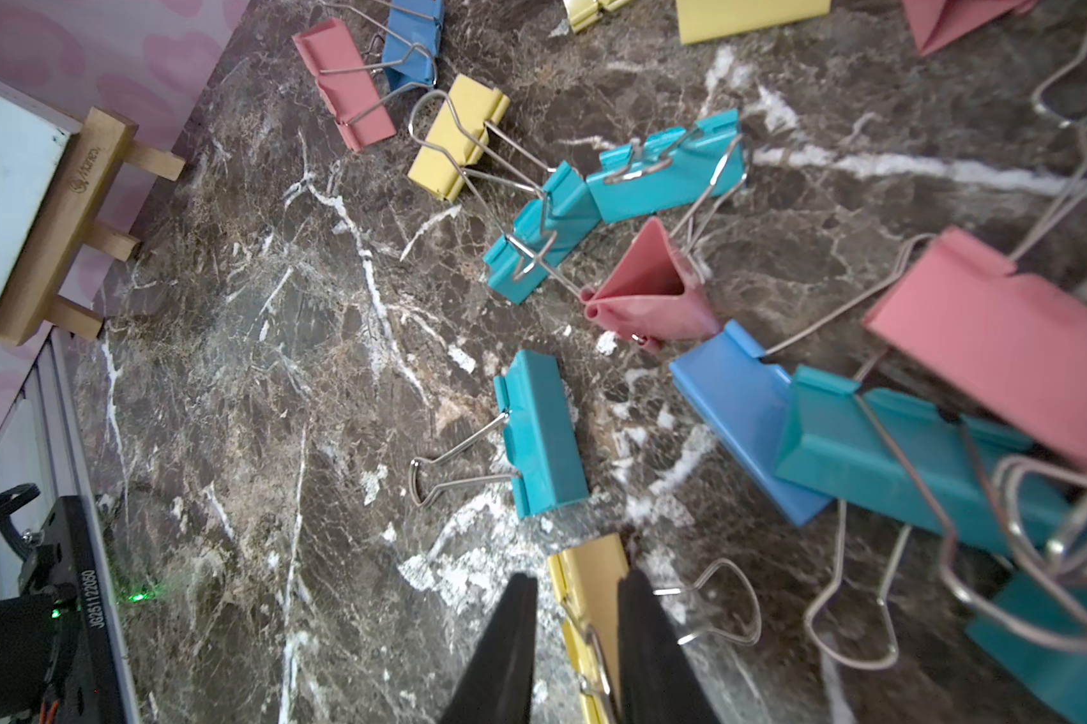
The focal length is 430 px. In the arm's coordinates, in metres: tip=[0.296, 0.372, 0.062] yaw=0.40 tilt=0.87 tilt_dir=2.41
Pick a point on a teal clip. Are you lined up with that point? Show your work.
Teal clip: at (546, 432)
Where the gripper would land, going straight down: (640, 566)
Gap right in the picture ≈ -0.025 m
Gap up in the picture ≈ 0.039 m
Picture right, in the arm's axes = (cos(yaw), sin(yaw)) = (cos(0.40), sin(0.40)) = (0.921, 0.389)
Picture up, in the arm's axes = (-sin(yaw), cos(yaw)) = (-0.389, 0.921)
Move = gap right * picture right + gap up * picture up = -0.025 * (0.921, 0.389) + 0.039 * (-0.389, 0.921) = (-0.038, 0.026) m
New position = tip + move = (0.296, 0.372) + (-0.038, 0.026) = (0.258, 0.398) m
Length of the move = sqrt((-0.038)^2 + 0.026^2) = 0.046 m
Lined up (within 0.02 m)? 0.046 >= 0.02, so no
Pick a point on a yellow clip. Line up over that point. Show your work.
Yellow clip: at (587, 554)
Where the gripper would land, going straight down: (640, 566)
Gap right in the picture ≈ -0.010 m
Gap up in the picture ≈ 0.004 m
Picture right, in the arm's axes = (cos(yaw), sin(yaw)) = (cos(0.40), sin(0.40)) = (0.921, 0.389)
Picture up, in the arm's axes = (-sin(yaw), cos(yaw)) = (-0.389, 0.921)
Move = gap right * picture right + gap up * picture up = -0.010 * (0.921, 0.389) + 0.004 * (-0.389, 0.921) = (-0.011, 0.000) m
New position = tip + move = (0.296, 0.372) + (-0.011, 0.000) = (0.285, 0.372) m
Length of the move = sqrt((-0.011)^2 + 0.000^2) = 0.011 m
Lined up before moving (within 0.02 m)? 0.011 < 0.02, so yes
